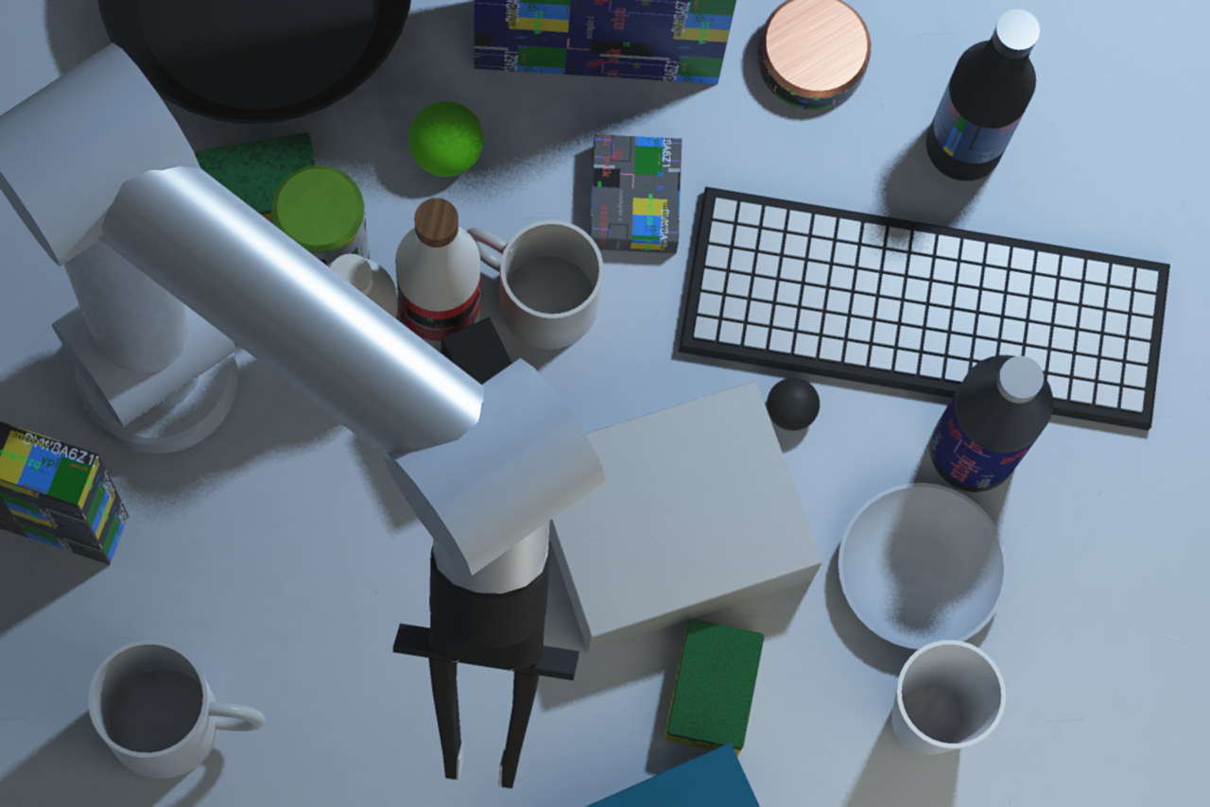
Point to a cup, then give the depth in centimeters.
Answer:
[947, 697], 217.0 centimeters

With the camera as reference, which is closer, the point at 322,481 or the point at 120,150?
the point at 120,150

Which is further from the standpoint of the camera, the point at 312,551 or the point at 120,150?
the point at 312,551

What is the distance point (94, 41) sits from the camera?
2.278m

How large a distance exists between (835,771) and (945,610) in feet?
0.475

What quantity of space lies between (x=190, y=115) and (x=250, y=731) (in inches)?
18.72

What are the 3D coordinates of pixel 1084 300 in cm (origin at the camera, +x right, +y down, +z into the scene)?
(36.1, -7.8, 224.1)

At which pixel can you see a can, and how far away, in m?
(814, 52), 2.264 m

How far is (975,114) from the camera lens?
7.062 ft

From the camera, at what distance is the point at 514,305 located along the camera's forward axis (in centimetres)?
216.1

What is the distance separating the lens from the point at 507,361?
6.971ft

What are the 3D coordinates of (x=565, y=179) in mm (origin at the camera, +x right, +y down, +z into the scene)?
(-30, -171, 2266)

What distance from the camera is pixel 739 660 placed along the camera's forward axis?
2.143 metres

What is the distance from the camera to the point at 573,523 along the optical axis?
2134 millimetres

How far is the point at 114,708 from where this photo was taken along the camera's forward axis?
2141 mm

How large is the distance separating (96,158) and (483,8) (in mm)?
572

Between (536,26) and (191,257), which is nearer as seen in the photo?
(191,257)

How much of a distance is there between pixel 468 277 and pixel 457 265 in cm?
2.3

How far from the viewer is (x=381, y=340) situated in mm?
1694
